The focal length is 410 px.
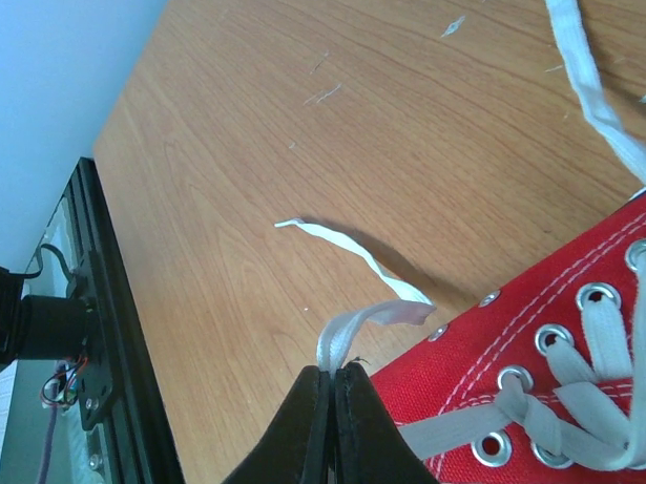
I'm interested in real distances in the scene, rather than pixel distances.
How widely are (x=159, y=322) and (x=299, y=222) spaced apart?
172mm

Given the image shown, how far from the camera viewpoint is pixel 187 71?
0.42 meters

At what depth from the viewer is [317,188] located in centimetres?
25.3

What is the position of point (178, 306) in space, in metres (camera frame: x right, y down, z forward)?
(-0.117, 0.052, 0.333)

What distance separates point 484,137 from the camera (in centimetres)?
18.7

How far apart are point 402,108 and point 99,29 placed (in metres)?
0.51

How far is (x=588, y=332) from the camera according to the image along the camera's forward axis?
0.346 feet

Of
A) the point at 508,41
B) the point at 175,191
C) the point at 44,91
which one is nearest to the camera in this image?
the point at 508,41

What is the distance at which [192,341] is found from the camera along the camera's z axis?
30.7cm

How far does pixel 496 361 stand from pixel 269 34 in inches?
12.05

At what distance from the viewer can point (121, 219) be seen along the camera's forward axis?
44.8 centimetres

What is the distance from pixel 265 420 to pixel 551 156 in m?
0.20

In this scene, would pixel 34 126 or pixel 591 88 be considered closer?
pixel 591 88

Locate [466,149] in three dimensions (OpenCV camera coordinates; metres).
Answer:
(0.067, -0.043, 0.191)

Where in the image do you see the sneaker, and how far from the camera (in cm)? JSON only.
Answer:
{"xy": [469, 351], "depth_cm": 12.4}

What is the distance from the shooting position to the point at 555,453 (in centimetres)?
9.7

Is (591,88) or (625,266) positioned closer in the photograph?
(625,266)

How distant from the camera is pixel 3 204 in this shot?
62.2 centimetres
